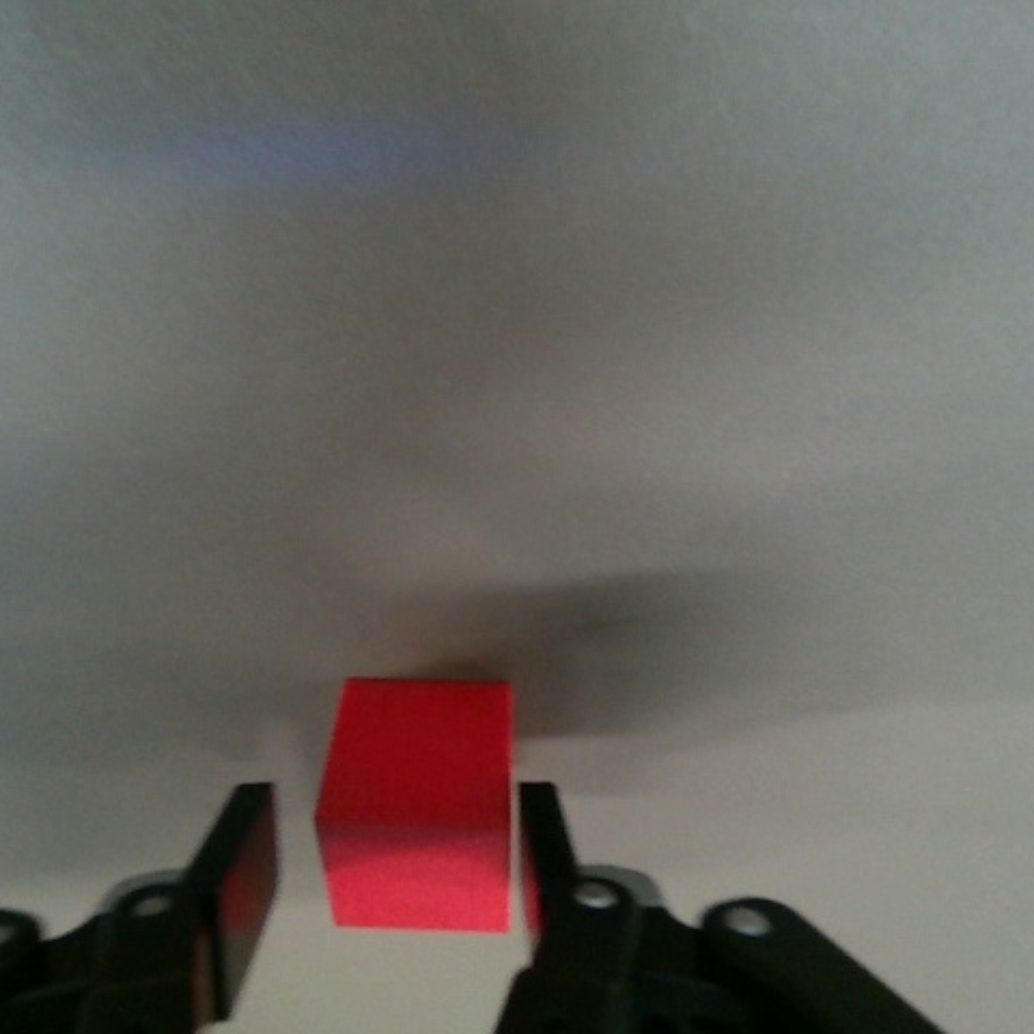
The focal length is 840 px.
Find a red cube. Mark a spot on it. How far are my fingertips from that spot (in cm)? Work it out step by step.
Where the fingertips would meet: pixel (396, 823), depth ≈ 16.4 cm
Red cube: pixel (416, 795), depth ≈ 14.0 cm
Ahead = object depth - fingertip depth = 14.0 - 16.4 = -2.4 cm
Right of the fingertips ≈ 0.5 cm
Down from the fingertips ≈ -1.3 cm
Straight-line distance = √(ahead² + right² + down²) = √((-2.4)² + 0.5² + (-1.3)²) = 2.8 cm
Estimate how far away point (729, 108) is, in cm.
10.9
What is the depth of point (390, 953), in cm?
22.7
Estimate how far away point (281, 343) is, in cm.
13.1
